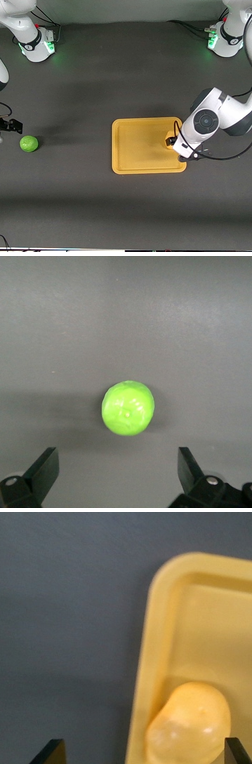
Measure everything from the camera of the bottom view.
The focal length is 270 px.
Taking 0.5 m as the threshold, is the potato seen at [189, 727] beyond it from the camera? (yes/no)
no

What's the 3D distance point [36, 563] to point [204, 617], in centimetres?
15.9 cm

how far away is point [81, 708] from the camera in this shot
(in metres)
0.284 m

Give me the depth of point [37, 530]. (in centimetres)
25.3 cm

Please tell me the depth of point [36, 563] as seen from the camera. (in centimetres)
26.0 cm

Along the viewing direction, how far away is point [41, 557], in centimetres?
25.8 cm

